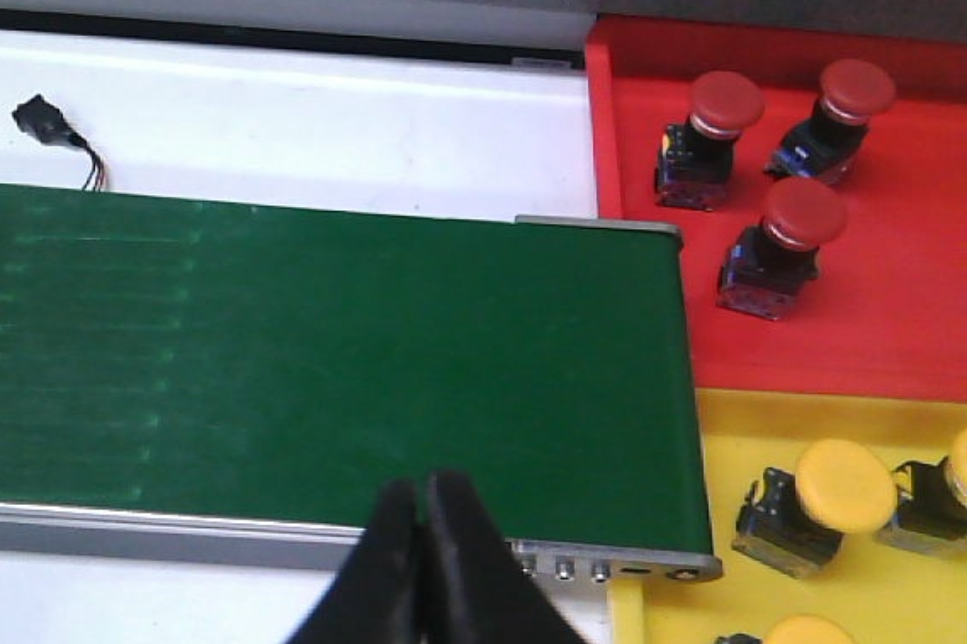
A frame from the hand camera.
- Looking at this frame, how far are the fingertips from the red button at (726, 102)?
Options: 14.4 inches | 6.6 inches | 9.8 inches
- 14.4 inches
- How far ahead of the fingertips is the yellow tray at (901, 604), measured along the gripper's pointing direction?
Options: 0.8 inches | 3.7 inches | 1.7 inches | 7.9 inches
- 7.9 inches
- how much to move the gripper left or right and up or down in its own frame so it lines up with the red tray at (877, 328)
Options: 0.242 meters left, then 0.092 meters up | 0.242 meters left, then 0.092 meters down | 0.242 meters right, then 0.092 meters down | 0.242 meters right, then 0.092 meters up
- 0.242 meters right, then 0.092 meters down
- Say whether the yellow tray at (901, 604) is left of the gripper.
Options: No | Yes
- No
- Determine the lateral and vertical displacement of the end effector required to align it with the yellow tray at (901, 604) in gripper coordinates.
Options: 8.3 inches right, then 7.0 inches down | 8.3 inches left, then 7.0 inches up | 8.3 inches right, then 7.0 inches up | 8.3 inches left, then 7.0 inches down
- 8.3 inches right, then 7.0 inches down
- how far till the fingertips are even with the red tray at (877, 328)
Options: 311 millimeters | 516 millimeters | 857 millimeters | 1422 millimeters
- 311 millimeters
